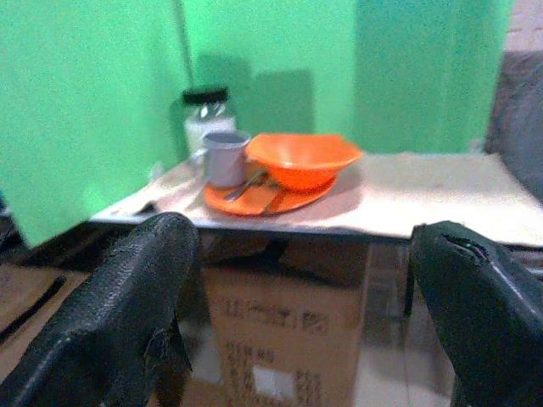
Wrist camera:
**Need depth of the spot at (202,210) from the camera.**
20.4 inches

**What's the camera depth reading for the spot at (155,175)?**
25.6 inches

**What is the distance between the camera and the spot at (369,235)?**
17.1 inches

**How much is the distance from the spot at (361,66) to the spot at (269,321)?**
20.9 inches

